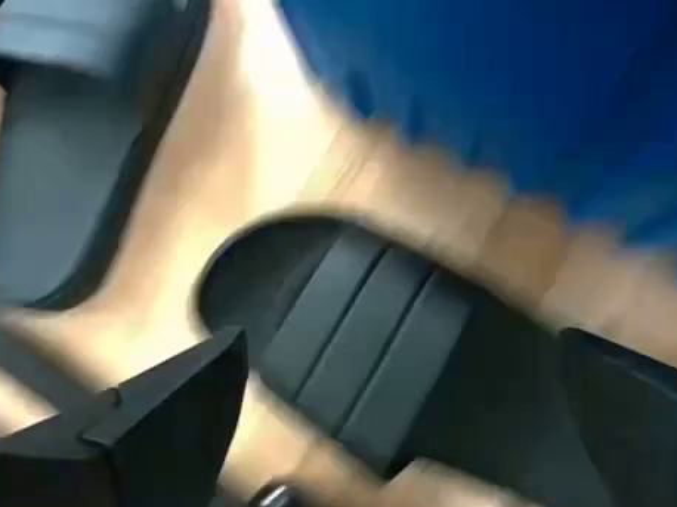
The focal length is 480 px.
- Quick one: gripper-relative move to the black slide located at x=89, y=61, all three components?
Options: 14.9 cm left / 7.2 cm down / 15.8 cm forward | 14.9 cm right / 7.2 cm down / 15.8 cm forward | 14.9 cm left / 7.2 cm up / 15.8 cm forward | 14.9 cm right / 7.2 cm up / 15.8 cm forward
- 14.9 cm left / 7.2 cm up / 15.8 cm forward
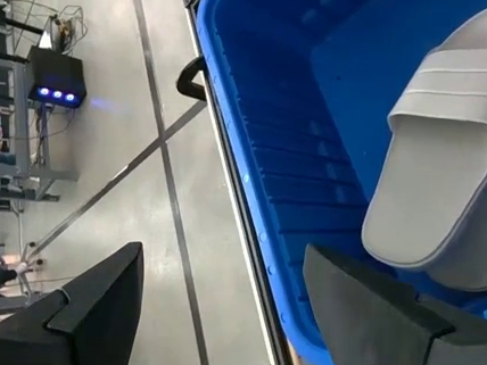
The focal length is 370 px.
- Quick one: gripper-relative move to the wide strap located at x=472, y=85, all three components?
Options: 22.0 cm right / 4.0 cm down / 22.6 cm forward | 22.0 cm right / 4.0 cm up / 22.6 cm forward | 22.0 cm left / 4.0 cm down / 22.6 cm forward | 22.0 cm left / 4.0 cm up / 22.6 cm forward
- 22.0 cm right / 4.0 cm up / 22.6 cm forward
